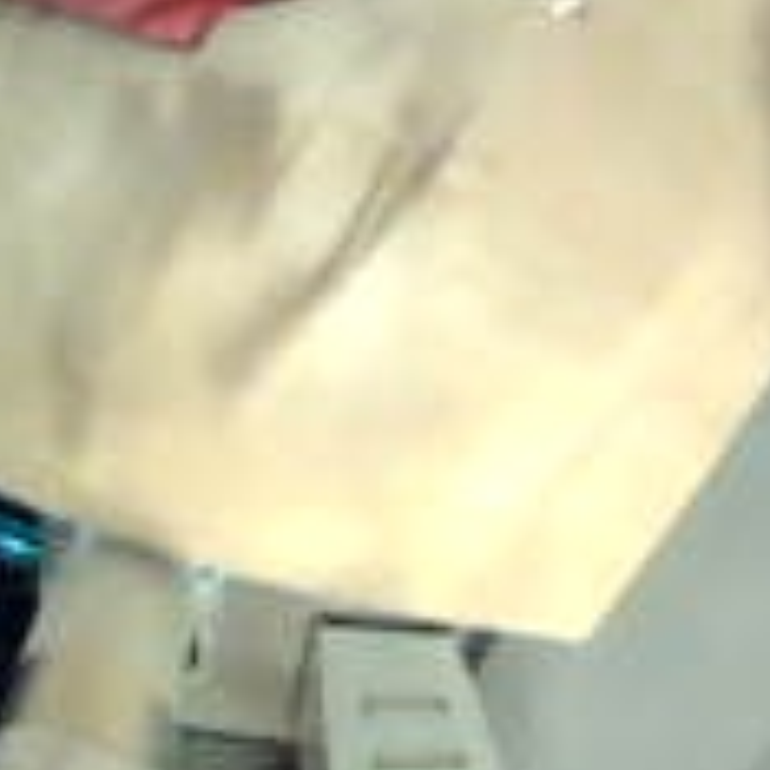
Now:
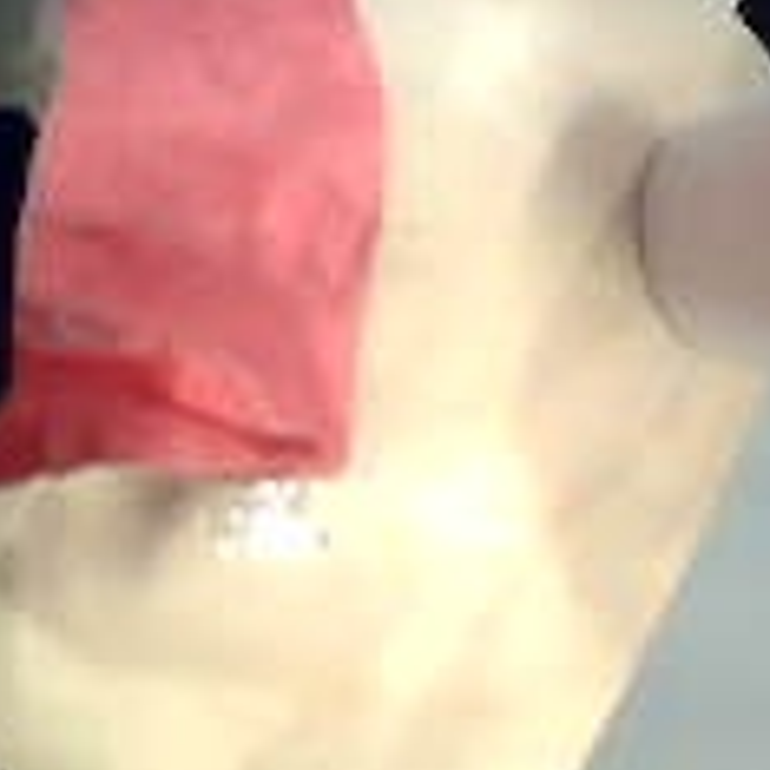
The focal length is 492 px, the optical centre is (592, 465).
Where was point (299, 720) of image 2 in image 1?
[479, 214]
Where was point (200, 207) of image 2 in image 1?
moved
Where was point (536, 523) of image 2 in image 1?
[757, 103]
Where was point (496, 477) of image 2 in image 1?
[736, 38]
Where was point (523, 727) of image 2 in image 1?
[688, 354]
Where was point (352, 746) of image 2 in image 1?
[521, 282]
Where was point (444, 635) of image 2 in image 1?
[655, 175]
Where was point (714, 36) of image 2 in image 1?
out of view
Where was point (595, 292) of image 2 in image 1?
out of view
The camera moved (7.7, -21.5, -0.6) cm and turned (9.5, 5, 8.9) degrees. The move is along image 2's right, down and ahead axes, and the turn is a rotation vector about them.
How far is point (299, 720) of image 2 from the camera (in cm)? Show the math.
Match in image 1: (479, 214)
Lens distortion: too large to triangulate
Depth ≈ 23.2 cm
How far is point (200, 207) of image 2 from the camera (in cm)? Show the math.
Match in image 1: it moved, so can't triangulate
Depth ≈ 8.2 cm
